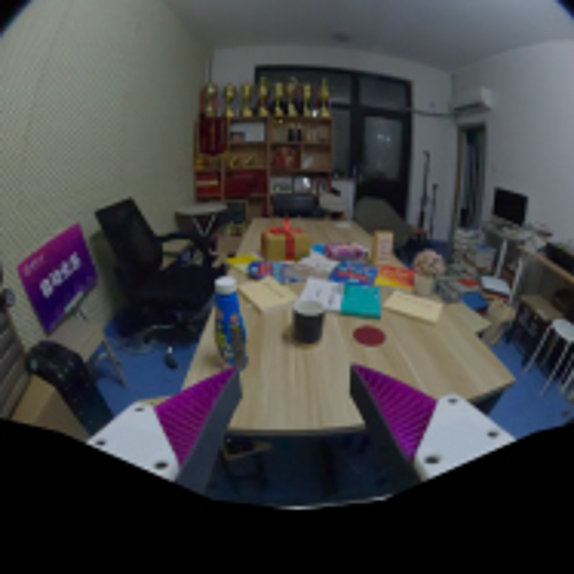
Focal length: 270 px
(1) At which pixel can you see an upright bluish container, and how far away, in cm?
Solution: <231, 314>, 54.0 cm
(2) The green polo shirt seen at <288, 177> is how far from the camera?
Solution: Green polo shirt not found
